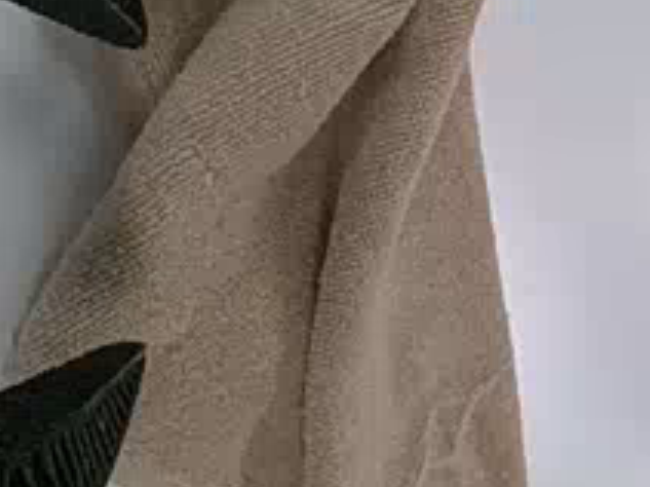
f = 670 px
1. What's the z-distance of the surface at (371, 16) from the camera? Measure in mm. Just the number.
218
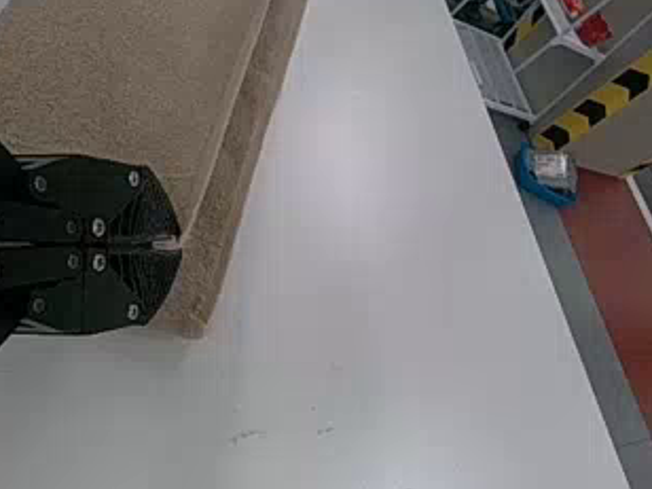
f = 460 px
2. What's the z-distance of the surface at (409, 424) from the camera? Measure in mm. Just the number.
301
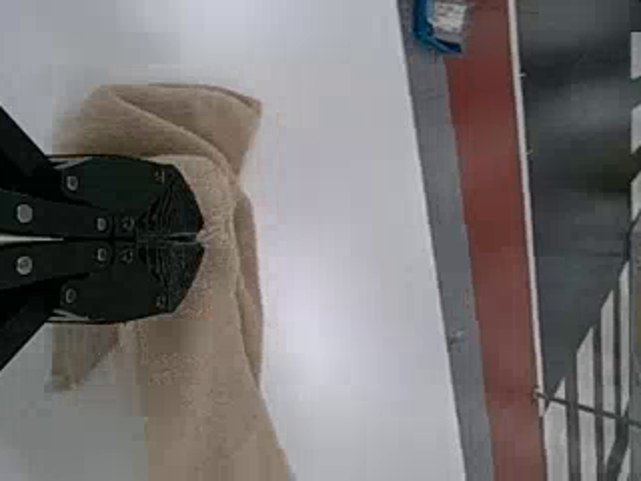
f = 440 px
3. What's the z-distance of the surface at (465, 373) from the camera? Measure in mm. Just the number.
2390
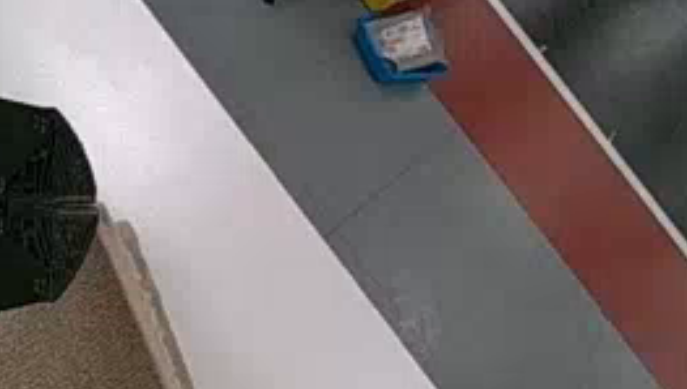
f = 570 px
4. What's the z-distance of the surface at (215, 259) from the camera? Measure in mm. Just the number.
261
